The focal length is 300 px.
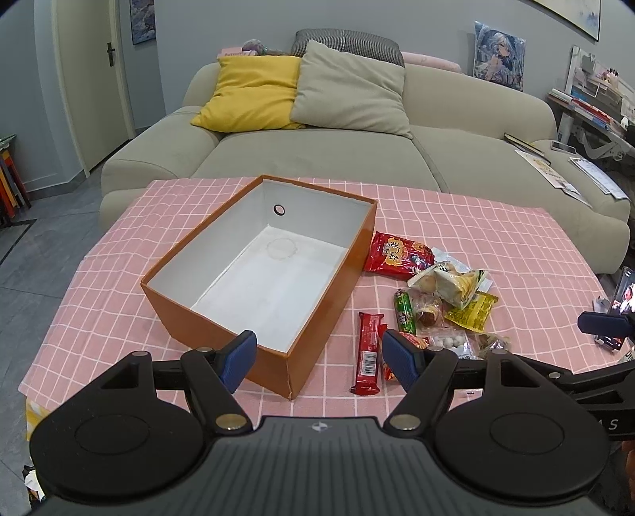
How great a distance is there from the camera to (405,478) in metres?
0.043

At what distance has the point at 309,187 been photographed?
0.479 meters

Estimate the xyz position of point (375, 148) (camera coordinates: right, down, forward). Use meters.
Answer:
(0.178, -0.371, 0.869)

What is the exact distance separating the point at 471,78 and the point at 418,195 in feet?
3.293

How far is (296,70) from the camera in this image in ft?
3.207

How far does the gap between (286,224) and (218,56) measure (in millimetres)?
1131

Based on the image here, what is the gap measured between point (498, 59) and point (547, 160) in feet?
1.878

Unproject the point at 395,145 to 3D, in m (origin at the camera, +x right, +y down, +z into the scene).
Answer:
(0.252, -0.399, 0.902)

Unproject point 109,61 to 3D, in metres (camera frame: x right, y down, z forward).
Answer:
(-1.891, -1.852, 1.662)

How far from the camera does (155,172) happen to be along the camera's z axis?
0.733 m

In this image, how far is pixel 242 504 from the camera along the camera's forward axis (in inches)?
1.45

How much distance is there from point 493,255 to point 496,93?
114.4cm

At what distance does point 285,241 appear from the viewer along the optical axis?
1.768ft

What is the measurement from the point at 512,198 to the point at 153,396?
92.9cm

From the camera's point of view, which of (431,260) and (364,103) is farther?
(364,103)

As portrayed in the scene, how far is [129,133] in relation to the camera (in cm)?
228.8

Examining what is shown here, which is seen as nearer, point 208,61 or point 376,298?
point 376,298

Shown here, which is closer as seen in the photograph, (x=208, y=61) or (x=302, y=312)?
(x=302, y=312)

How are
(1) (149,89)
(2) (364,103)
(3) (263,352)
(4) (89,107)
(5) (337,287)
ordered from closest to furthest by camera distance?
(3) (263,352), (5) (337,287), (2) (364,103), (4) (89,107), (1) (149,89)

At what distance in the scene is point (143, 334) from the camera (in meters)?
0.382

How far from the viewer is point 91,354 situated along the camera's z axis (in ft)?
1.128

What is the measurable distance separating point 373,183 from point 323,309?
1.633ft

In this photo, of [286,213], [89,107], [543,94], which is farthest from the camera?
[89,107]
